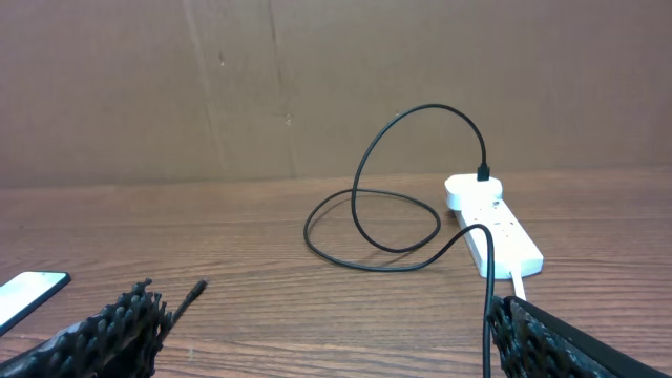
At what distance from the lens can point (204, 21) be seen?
0.556 metres

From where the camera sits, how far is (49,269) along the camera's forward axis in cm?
45.3

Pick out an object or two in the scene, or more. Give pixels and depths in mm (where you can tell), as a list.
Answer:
- looped cable (370, 227)
- socket (502, 236): 388 mm
- cardboard wall (314, 85): 579 mm

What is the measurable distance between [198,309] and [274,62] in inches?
15.77

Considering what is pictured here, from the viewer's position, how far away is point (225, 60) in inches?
22.79

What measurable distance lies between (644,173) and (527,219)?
0.853ft

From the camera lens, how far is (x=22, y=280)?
420 mm

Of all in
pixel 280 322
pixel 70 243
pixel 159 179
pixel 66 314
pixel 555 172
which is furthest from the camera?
pixel 159 179

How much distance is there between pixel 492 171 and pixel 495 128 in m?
0.076

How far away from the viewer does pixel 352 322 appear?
0.326 metres

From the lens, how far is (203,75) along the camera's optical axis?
1.952 ft

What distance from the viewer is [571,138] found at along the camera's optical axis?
0.565 meters

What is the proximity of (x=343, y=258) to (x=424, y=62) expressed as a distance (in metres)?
0.339

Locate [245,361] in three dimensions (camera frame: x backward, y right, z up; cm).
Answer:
(-29.7, -7.7, -15.3)

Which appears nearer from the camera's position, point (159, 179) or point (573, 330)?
point (573, 330)

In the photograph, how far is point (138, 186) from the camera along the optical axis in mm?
696

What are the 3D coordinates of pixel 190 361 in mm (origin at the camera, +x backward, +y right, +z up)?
(-302, -127, -156)

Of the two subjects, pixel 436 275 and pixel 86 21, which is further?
pixel 86 21
